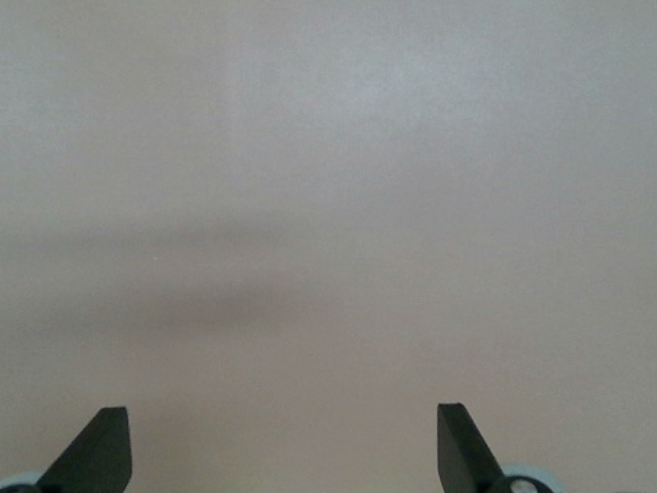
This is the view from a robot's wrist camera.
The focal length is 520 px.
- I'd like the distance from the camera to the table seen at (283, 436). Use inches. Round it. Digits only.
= 27
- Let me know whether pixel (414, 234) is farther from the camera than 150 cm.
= no
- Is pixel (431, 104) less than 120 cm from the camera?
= yes
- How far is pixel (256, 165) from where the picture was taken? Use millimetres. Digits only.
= 621
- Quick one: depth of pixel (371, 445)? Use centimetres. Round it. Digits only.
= 70
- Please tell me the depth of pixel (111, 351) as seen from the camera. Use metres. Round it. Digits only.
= 0.66
